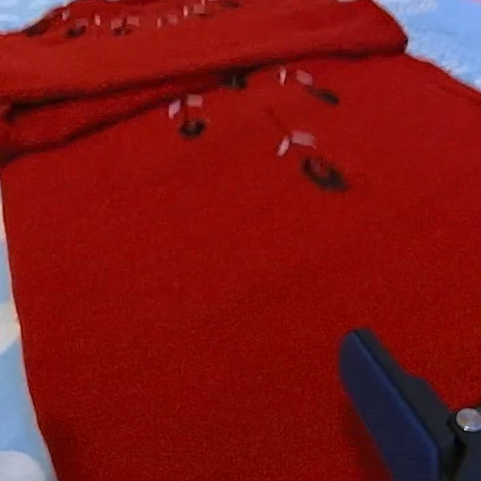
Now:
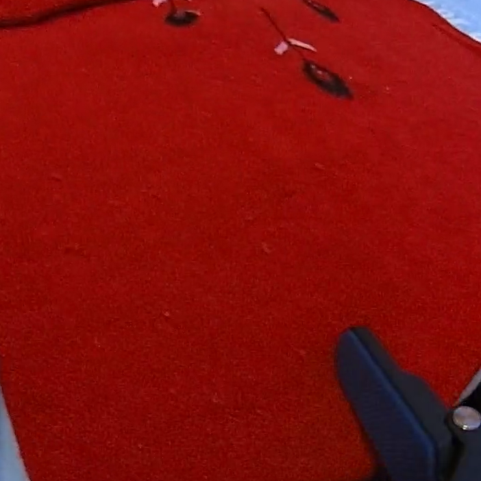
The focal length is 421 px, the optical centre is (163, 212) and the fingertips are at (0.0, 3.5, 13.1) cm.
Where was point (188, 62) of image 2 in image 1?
[200, 175]
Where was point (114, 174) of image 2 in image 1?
[138, 294]
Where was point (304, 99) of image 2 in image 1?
[303, 201]
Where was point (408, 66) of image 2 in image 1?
[404, 141]
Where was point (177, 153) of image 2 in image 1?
[190, 271]
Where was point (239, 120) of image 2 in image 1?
[243, 233]
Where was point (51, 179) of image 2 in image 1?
[86, 300]
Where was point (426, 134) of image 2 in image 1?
[418, 217]
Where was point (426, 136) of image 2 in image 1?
[418, 218]
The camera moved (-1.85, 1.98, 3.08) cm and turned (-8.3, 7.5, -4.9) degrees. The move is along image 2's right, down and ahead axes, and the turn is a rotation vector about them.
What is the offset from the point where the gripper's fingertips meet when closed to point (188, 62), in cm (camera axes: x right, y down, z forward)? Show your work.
Match in image 1: (200, 175)
Lens distortion: too large to triangulate
Depth by eye ≈ 18.5 cm
Right of the camera ≈ 1.2 cm
Down from the camera ≈ -7.0 cm
Offset = (right, down, depth) − fingertips = (1.2, -7.0, 18.5) − (0.0, 3.5, 13.1) = (1.2, -10.5, 5.4) cm
Between the fingers? no
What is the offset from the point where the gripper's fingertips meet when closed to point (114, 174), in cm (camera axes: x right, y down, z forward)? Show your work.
Match in image 1: (138, 294)
Lens distortion: small
Corrected for the turn = (138, 294) rotated by (8.3, -7.5, 4.9) degrees = (78, 228)
Disparity in y = 228 − 174 = 54 px
Pixels from centre = 228 − 212 = 16 px
Depth = (focal length × move down − pixels from centre × move ahead) ÷ disparity = (421 × 1.98 − 16 × 3.08) ÷ 54 = (833.58 − 49.28) ÷ 54 = 784.3 ÷ 54 = 14.5 cm
Right of the camera = (x − centre x) × depth ÷ focal length = (114 − 163) × 14.5 ÷ 421 = -1.7 cm
Down from the camera = (y − centre y) × depth ÷ focal length = (174 − 212) × 14.5 ÷ 421 = -1.3 cm
Offset = (right, down, depth) − fingertips = (-1.7, -1.3, 14.5) − (0.0, 3.5, 13.1) = (-1.7, -4.8, 1.4) cm
Between the fingers? no
